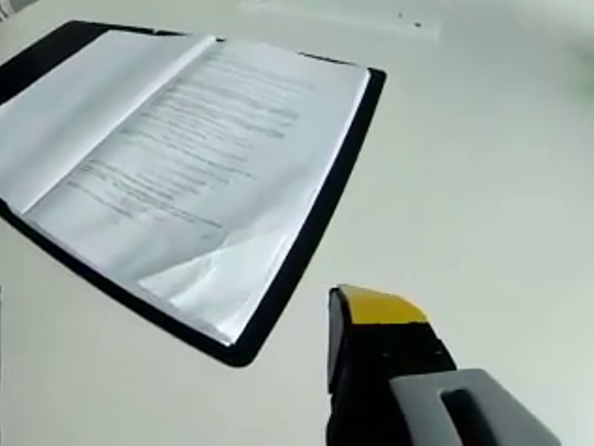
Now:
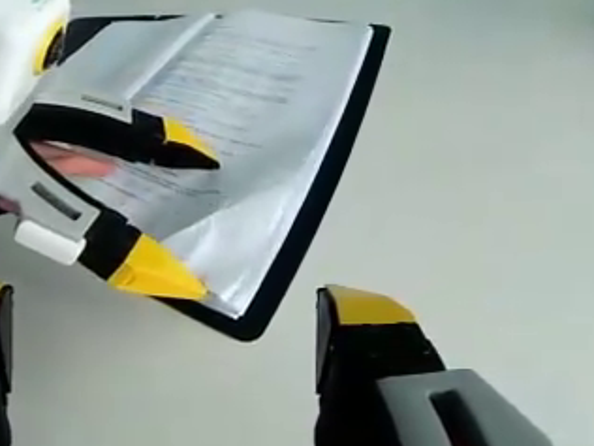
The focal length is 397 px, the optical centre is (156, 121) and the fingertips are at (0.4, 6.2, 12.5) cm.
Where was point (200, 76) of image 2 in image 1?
[199, 102]
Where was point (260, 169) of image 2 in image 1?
[256, 199]
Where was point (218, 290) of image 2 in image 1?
[213, 319]
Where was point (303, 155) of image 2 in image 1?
[299, 189]
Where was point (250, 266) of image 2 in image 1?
[244, 298]
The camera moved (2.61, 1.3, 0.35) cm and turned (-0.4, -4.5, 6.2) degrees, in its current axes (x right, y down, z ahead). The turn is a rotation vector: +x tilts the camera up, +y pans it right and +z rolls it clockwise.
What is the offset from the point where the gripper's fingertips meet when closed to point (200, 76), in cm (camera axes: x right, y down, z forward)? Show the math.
Match in image 1: (199, 102)
Lens distortion: small
Corrected for the turn = (199, 102) rotated by (0.4, 4.5, -6.2) degrees = (228, 93)
Shift in x = 228 - 200 = 28 px
Pixels from centre = 228 - 156 = 72 px
Depth = (focal length · move right - pixels from centre · move ahead) / shift = (397 · 2.61 - 72 · 0.35) / 28 = (1036.17 - 25.2) / 28 = 1010.97 / 28 = 36.1 cm
Right of the camera = (x - centre x) · depth / focal length = (200 - 156) · 36.1 / 397 = 4.0 cm
Down from the camera = (y - centre y) · depth / focal length = (76 - 121) · 36.1 / 397 = -4.1 cm
Offset = (right, down, depth) - fingertips = (4.0, -4.1, 36.1) - (0.4, 6.2, 12.5) = (3.6, -10.3, 23.6) cm
Between the fingers? no
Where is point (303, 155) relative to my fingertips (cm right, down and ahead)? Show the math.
Match in image 1: (299, 189)
Lens distortion: small
Corrected for the turn = (299, 189) rotated by (0.4, 4.5, -6.2) degrees = (342, 170)
Shift in x = 342 - 303 = 39 px
Pixels from centre = 342 - 156 = 186 px
Depth = (focal length · move right - pixels from centre · move ahead) / shift = (397 · 2.61 - 186 · 0.35) / 39 = (1036.17 - 65.1) / 39 = 971.07 / 39 = 24.9 cm
Right of the camera ≈ 9.7 cm
Down from the camera ≈ 2.2 cm
Offset = (right, down, depth) - fingertips = (9.7, 2.2, 24.9) - (0.4, 6.2, 12.5) = (9.3, -4.0, 12.4) cm
Between the fingers? no
